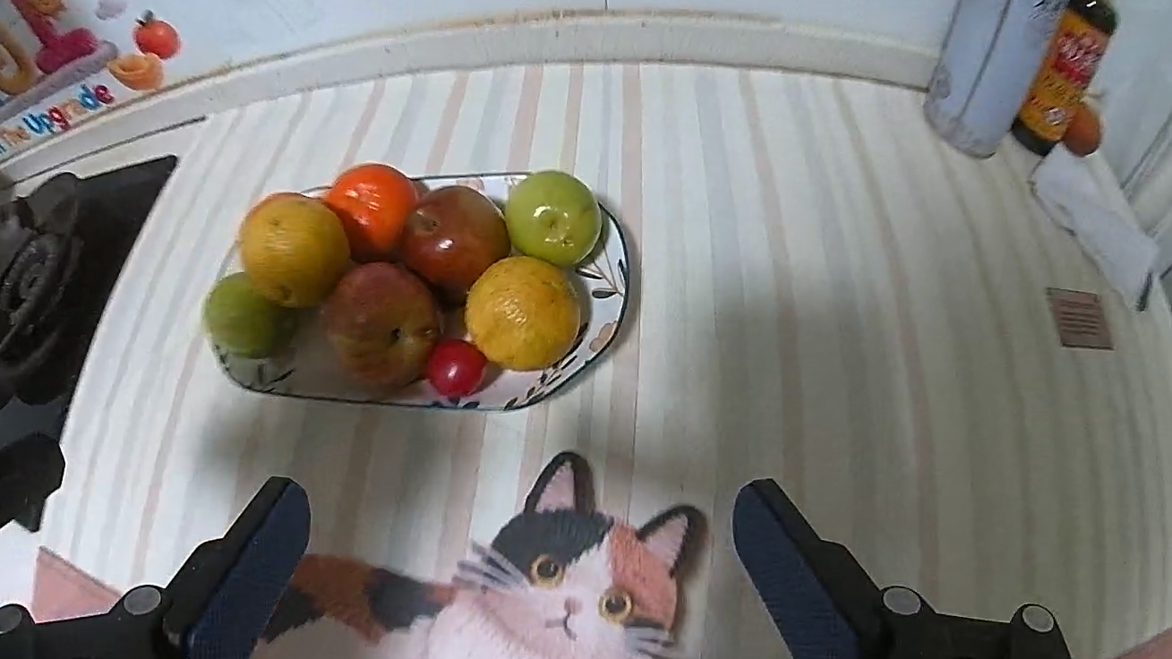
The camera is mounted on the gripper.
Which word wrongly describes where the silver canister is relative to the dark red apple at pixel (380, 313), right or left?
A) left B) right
A) left
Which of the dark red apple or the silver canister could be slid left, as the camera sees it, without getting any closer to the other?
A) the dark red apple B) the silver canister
A) the dark red apple
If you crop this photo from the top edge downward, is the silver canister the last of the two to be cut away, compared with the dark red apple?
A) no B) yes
A) no
